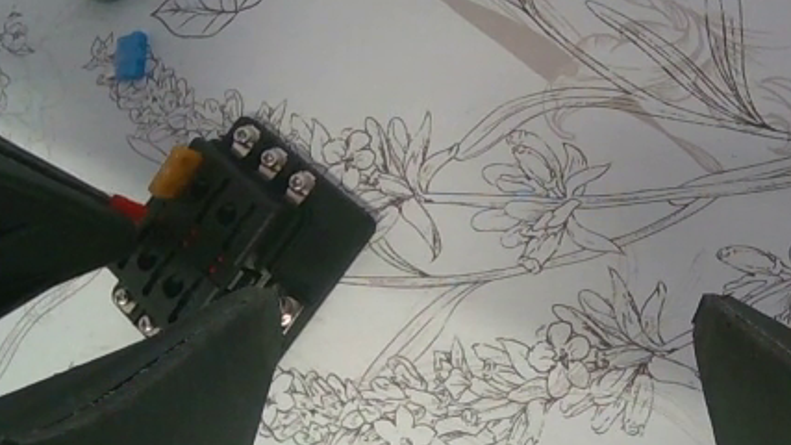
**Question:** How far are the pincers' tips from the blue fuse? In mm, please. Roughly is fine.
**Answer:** 218

